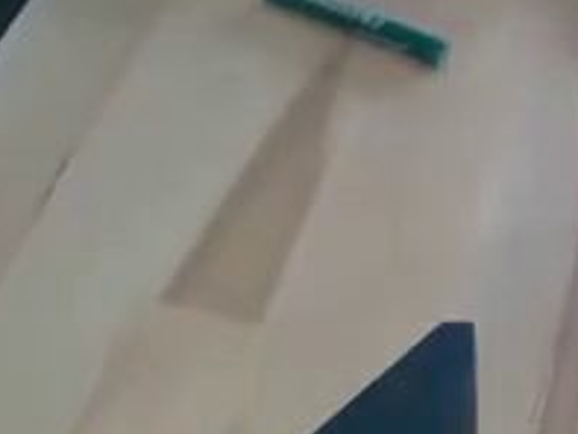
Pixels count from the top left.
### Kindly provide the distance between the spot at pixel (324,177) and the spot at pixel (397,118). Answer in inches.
approximately 1.3 in

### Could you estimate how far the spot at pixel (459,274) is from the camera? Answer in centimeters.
approximately 28.0 cm

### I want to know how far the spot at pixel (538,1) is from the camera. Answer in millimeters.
approximately 336 mm

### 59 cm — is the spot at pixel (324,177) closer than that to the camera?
yes

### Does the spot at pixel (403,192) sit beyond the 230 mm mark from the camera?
yes

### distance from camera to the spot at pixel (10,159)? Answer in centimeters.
approximately 33.8 cm

